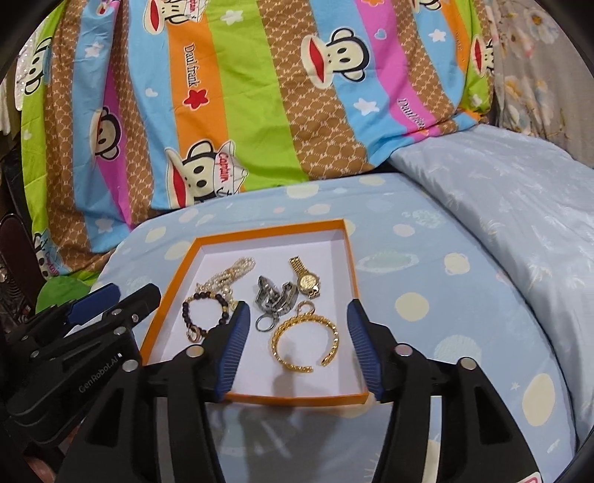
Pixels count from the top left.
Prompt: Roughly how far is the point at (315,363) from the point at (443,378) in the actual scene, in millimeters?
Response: 132mm

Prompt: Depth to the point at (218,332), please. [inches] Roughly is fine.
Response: 3in

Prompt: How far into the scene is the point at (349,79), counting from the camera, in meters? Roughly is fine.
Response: 0.48m

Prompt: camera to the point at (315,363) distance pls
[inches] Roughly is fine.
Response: 7in

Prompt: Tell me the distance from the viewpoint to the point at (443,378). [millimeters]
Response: 63mm

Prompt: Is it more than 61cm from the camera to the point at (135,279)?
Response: no

